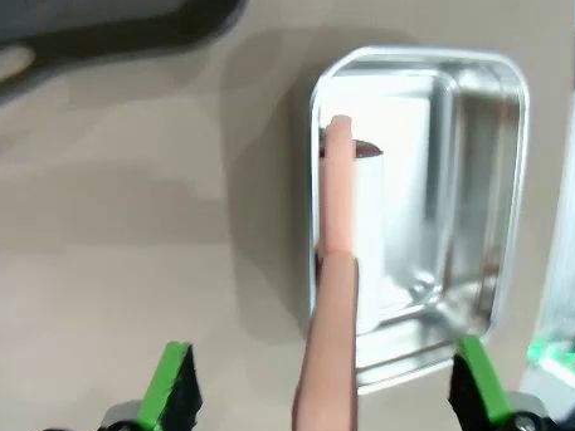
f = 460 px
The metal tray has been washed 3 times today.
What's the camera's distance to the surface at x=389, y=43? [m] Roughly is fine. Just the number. 0.24
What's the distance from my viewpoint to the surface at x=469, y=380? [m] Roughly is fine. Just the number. 0.12
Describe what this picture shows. A blurry view from above shows a shiny metal tray on a beige surface, with a long pinkish object reaching over it, a white cylinder inside, and green and black gripper fingers at the bottom.
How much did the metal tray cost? The photo can't show what the tray cost.
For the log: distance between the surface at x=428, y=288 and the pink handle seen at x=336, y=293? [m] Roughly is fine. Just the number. 0.16
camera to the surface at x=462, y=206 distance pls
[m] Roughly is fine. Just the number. 0.28
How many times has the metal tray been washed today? 3 times
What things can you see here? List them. Metal tray, pinkish rod-like object, white cylinder, black object, green and black gripper fingers, table
